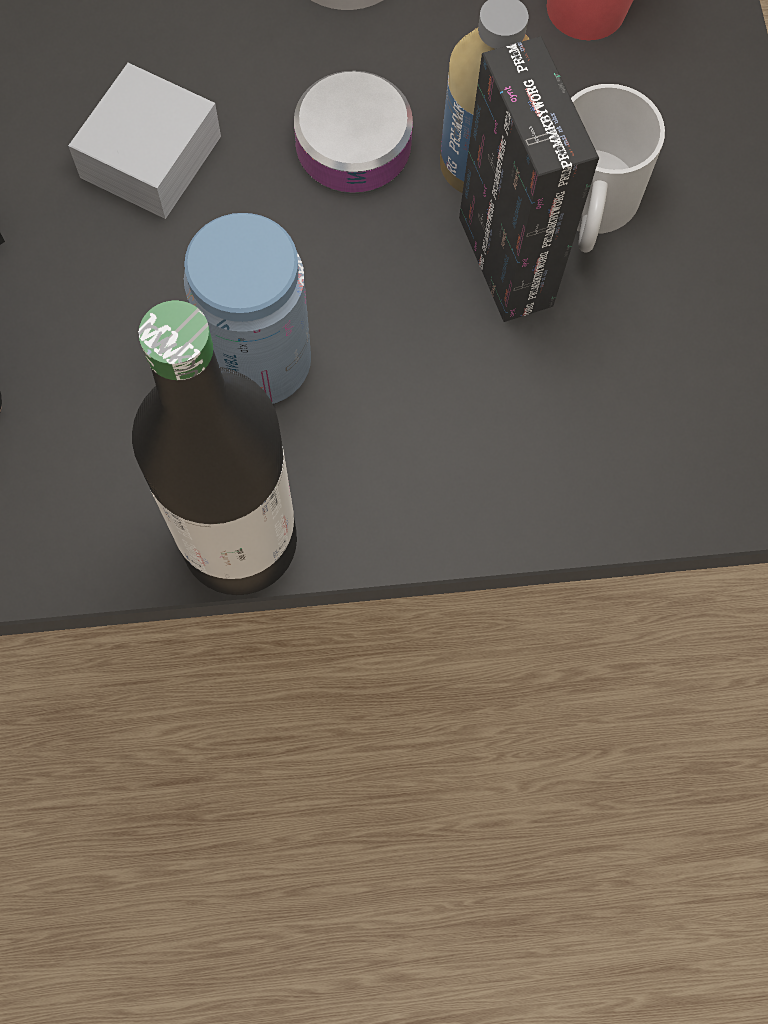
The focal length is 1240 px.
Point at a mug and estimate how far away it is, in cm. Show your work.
Location: (618, 146)
Endpoints: (616, 84), (623, 225)
Apparent size = sqrt((623 - 616)^2 + (225 - 84)^2) = 141 px
Physical size ≈ 9.7 cm
Distance from the camera = focal length * physical size / apparent size = 1240 * 9.7 / 141 = 85.3 cm
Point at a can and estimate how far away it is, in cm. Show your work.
Location: (353, 131)
Endpoints: (353, 71), (353, 192)
Apparent size = 192 - 71 = 121 px
Physical size ≈ 8.8 cm
Distance from the camera = focal length * physical size / apparent size = 1240 * 8.8 / 121 = 90.2 cm
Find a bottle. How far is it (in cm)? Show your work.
Location: (212, 457)
Endpoints: (145, 477), (276, 415)
Apparent size = sqrt((276 - 145)^2 + (477 - 415)^2) = 145 px
Physical size ≈ 7.4 cm
Distance from the camera = focal length * physical size / apparent size = 1240 * 7.4 / 145 = 63.3 cm
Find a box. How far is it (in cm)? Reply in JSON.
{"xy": [524, 177], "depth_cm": 72.4}
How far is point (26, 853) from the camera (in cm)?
156.4
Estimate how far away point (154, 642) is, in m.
1.65
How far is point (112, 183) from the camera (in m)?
0.88
